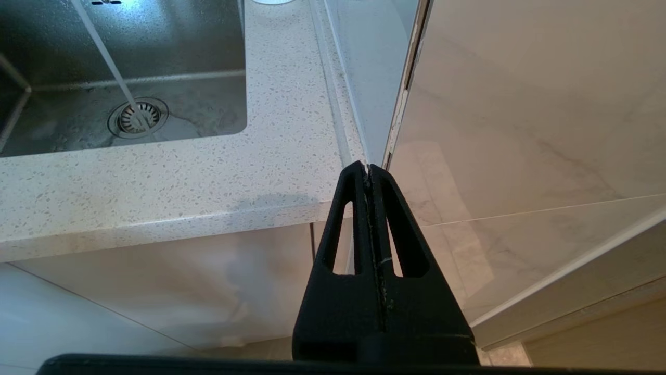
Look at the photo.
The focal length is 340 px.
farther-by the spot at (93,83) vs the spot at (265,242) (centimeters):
31.1
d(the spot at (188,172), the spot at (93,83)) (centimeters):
53.7
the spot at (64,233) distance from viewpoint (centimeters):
30.4
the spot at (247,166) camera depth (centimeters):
34.7
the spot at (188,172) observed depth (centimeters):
34.2
